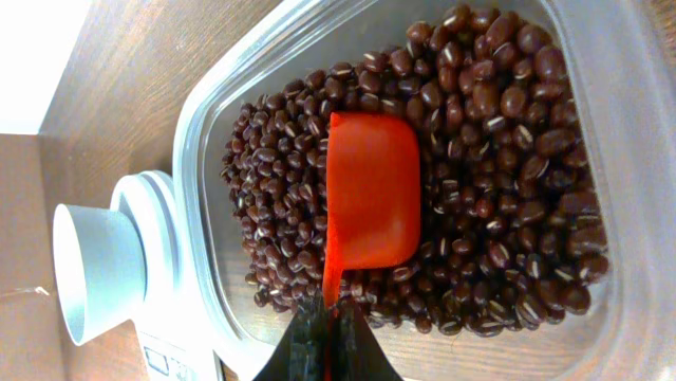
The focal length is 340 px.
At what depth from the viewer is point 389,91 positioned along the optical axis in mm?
107

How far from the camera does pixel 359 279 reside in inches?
4.56

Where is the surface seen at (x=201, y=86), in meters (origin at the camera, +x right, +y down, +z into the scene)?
(-0.053, -0.041, 0.134)

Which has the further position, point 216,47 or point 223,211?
point 216,47

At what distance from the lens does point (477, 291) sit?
0.098 metres

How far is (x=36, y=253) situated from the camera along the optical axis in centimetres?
87.6

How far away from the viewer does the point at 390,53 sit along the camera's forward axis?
4.18 inches

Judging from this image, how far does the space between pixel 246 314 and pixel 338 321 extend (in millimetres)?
203

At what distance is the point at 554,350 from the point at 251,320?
199 millimetres

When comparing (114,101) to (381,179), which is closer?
(381,179)

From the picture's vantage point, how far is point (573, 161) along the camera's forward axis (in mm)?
80

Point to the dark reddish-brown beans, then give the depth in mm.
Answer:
(496,116), 90 mm

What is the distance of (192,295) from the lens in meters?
0.275

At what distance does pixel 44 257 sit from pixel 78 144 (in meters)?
0.478

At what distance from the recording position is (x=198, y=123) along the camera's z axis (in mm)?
145

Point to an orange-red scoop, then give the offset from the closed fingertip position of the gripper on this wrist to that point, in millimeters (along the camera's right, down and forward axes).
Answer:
(372,191), offset (11, -34, 5)

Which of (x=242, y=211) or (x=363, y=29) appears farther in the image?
(x=242, y=211)

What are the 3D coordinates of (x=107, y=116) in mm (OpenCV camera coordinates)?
(-323, -103, 482)

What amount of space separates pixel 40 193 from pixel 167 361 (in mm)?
859
